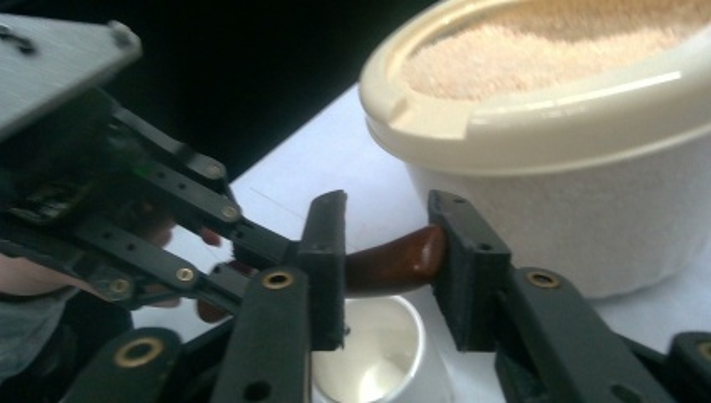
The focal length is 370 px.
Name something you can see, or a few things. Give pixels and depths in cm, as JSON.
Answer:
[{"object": "cup", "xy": [378, 353], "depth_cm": 21.9}]

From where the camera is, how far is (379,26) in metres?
1.290

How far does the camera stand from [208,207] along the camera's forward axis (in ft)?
0.513

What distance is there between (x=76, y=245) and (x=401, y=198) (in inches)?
10.74

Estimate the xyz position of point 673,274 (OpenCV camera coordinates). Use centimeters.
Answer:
(18.6, 4.3, 21.1)

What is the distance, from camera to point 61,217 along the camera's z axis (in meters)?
0.134

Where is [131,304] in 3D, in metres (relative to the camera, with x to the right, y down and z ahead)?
(-0.084, 0.039, 0.136)

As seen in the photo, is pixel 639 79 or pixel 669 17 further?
pixel 669 17

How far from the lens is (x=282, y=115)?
3.917 ft

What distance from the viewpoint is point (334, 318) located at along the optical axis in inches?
2.97

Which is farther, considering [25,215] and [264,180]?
[264,180]

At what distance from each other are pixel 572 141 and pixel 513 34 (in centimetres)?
14.4

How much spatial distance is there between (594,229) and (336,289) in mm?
141

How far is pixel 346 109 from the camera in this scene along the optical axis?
56.8cm

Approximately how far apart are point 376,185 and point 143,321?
280mm

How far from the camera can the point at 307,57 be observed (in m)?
1.175

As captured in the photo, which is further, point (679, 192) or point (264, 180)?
point (264, 180)

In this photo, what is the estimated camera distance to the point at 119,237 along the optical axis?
0.460 ft
